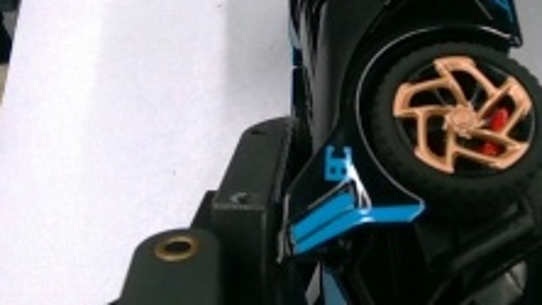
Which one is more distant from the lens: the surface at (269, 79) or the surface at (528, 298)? That's the surface at (269, 79).
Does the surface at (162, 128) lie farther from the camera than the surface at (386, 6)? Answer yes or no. Yes
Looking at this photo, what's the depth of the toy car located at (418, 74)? 5.6 centimeters.
